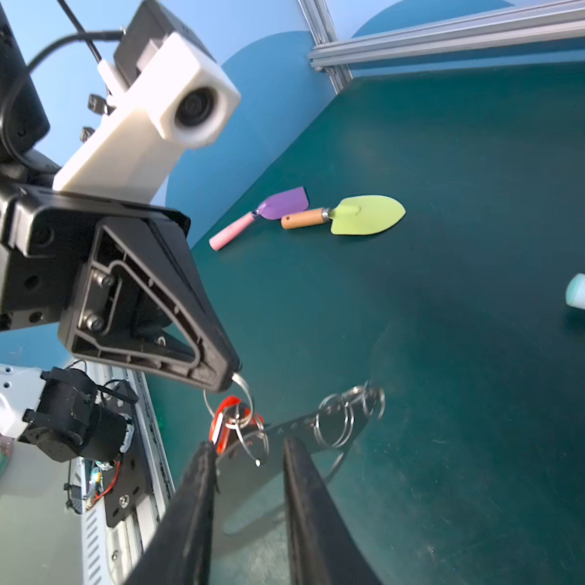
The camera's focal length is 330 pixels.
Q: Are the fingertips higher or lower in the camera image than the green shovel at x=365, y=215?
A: The fingertips are lower in the camera image.
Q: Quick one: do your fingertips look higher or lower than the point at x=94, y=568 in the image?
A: In the image, the fingertips appear higher than the point at x=94, y=568.
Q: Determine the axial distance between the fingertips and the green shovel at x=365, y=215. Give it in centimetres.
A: 38.1 cm from the fingertips.
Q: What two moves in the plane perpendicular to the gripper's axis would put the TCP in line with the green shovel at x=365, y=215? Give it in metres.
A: Go 0.174 m to the right and 0.060 m down.
